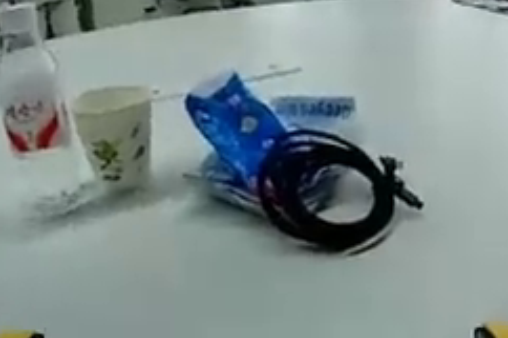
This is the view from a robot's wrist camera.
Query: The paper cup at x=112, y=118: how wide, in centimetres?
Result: 6.0 cm
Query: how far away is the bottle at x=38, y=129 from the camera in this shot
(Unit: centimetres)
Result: 31.4 cm
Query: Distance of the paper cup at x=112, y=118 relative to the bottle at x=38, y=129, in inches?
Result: 2.4 in
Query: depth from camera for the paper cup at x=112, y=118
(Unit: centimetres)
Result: 34.6 cm
